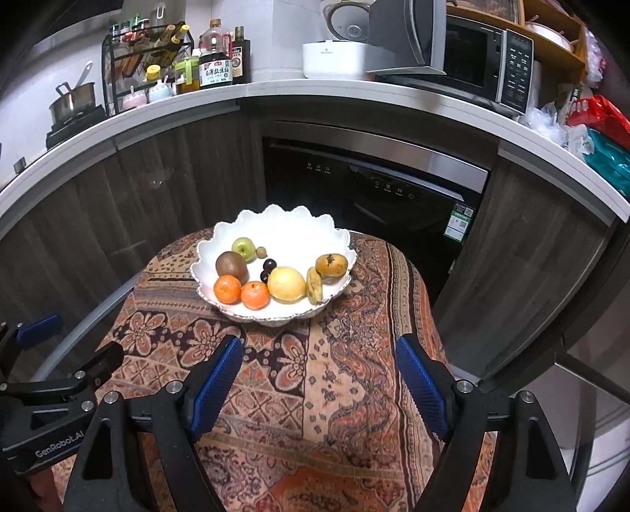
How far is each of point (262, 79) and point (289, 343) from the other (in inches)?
32.46

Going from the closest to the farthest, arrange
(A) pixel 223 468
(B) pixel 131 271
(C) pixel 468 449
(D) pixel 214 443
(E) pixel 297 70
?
(C) pixel 468 449
(A) pixel 223 468
(D) pixel 214 443
(B) pixel 131 271
(E) pixel 297 70

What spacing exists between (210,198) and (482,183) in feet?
2.190

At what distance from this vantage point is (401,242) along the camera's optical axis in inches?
22.51

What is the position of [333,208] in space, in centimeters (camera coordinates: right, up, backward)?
(4.0, 16.9, -63.3)

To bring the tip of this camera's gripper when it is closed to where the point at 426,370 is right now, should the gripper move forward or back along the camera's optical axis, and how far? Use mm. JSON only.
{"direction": "back", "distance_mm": 47}

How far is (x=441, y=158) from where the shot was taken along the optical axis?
0.389 m

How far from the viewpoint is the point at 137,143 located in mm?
360

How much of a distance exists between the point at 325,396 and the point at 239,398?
4.47 inches

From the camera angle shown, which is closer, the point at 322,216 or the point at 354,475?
the point at 354,475

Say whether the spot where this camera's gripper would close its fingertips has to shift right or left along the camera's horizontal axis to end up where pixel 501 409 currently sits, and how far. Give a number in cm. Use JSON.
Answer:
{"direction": "right", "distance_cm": 6.4}

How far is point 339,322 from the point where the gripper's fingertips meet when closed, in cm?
25.5

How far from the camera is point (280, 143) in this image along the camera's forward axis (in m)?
0.598

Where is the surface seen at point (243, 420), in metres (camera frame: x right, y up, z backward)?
(-0.096, -0.191, -0.257)

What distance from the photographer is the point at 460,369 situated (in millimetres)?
698

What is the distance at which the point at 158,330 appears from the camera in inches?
13.36

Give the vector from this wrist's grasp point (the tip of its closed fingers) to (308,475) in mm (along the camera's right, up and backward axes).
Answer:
(-13, -201, -80)

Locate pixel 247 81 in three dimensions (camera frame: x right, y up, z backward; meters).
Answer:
(-0.249, 0.659, -0.625)

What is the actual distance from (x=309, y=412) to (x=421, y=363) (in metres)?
0.240

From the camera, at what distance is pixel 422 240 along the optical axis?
1.740ft

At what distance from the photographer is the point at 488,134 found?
306mm

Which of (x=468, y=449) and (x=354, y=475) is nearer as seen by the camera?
(x=468, y=449)

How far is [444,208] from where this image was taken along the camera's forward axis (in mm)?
450

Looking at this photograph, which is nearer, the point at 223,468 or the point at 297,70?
the point at 223,468

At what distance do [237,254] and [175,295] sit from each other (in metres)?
0.149

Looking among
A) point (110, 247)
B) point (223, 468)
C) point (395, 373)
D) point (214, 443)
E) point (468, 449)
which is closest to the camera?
point (468, 449)

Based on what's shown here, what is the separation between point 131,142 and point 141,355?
0.427m
